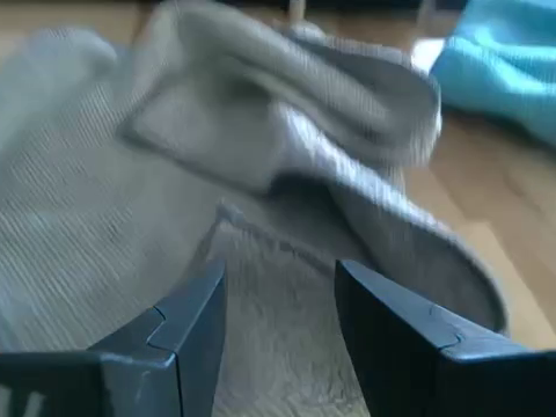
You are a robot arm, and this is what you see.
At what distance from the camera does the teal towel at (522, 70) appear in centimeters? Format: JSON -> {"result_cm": 21}
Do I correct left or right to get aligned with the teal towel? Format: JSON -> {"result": "right"}
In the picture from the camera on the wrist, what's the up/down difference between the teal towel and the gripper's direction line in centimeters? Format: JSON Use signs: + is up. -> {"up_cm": 6}
